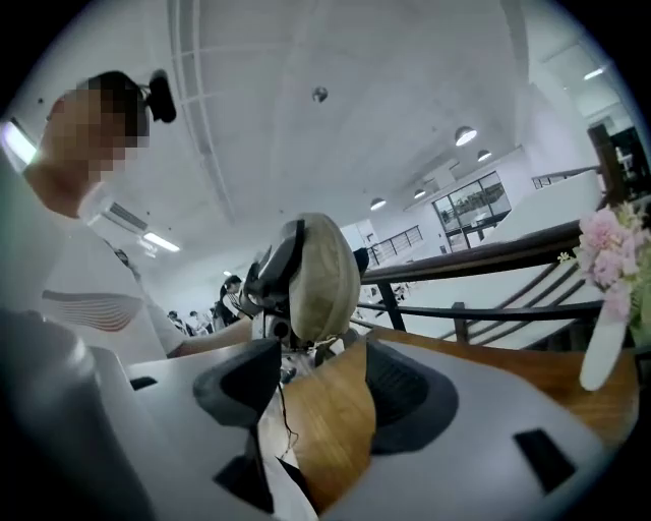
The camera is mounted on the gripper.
Now find how far the spot at [198, 219] is from the spot at [302, 156].
(A) 2.90 meters
(B) 9.28 meters
(C) 5.19 meters
(D) 16.61 meters
(A)
Now find how far the spot at [353, 361] is from the spot at [344, 385].
(A) 0.19 meters
(B) 0.13 meters
(B)
Now find how far the spot at [318, 121] is from the spot at [301, 184].
(A) 1.87 meters
(B) 3.32 meters
(C) 1.05 meters
(D) 5.90 meters
(A)
Which is further off, the spot at [198, 219] or the spot at [301, 184]?
(A) the spot at [301, 184]
(B) the spot at [198, 219]
(A)
